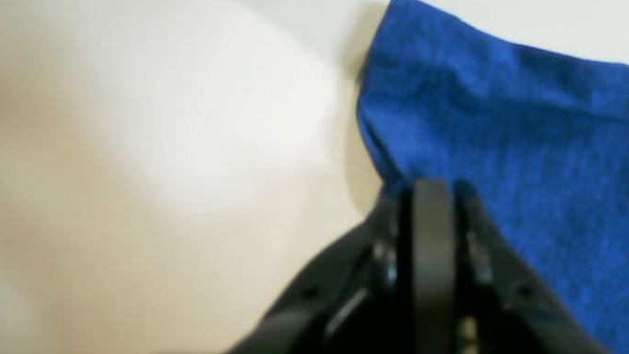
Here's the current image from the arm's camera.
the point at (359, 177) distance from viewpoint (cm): 14.0
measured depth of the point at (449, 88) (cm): 13.9
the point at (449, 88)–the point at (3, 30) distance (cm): 14.6
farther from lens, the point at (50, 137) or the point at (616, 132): point at (50, 137)
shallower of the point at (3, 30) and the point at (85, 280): point at (85, 280)
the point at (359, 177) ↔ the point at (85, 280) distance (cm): 8.0
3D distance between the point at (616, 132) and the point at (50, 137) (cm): 16.4
